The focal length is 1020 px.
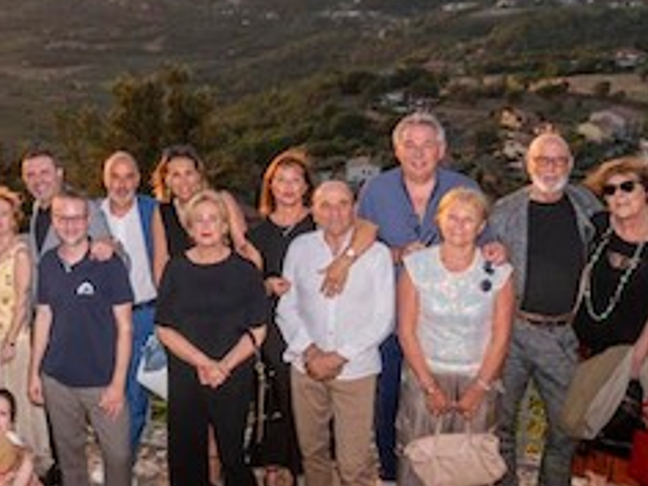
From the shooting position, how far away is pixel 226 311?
509cm

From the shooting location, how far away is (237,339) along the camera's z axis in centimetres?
517

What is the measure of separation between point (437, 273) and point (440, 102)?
63.7m

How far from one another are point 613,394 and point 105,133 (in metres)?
40.5

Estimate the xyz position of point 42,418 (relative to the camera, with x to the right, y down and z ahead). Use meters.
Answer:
(-1.63, 1.02, 5.80)

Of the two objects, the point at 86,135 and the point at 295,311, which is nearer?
the point at 295,311

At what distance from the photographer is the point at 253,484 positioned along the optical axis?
5.30 meters

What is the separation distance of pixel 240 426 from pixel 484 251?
4.93 ft

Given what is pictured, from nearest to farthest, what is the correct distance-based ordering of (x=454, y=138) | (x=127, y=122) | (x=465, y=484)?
(x=465, y=484), (x=127, y=122), (x=454, y=138)

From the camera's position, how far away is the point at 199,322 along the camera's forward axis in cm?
511

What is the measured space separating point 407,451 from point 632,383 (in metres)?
1.20

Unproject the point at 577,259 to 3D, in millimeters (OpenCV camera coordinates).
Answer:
(1233, 76, 5342)

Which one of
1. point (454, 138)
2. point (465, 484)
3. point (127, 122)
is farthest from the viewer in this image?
point (454, 138)

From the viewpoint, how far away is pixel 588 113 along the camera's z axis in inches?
2602

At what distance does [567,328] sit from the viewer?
545 cm

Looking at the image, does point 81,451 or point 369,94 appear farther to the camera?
point 369,94

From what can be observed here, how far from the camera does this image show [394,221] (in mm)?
5500

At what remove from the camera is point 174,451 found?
5362mm

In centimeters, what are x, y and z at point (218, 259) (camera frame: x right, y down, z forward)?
(-53, 8, 507)

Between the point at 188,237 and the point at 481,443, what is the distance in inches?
72.5

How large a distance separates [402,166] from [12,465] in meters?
2.52

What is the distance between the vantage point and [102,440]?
17.6ft

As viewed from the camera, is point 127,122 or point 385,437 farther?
point 127,122
